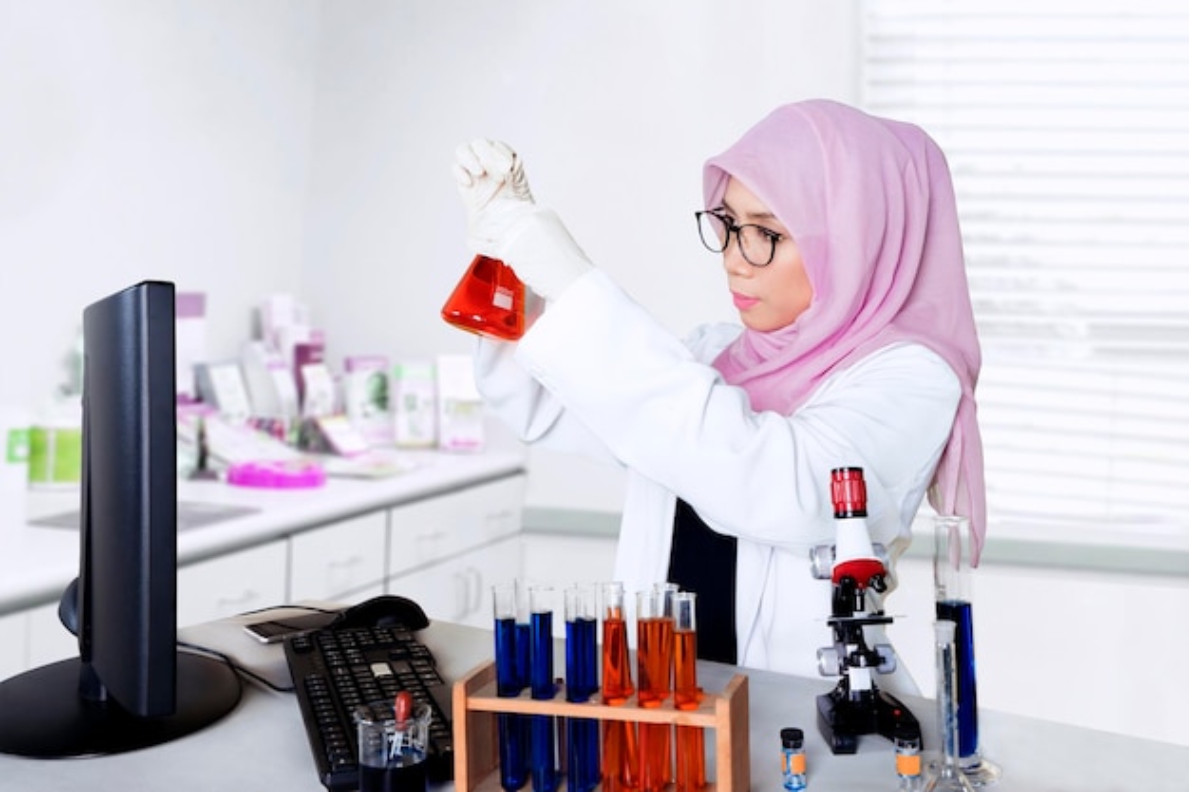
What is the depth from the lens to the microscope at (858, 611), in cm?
112.9
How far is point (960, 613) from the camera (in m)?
1.075
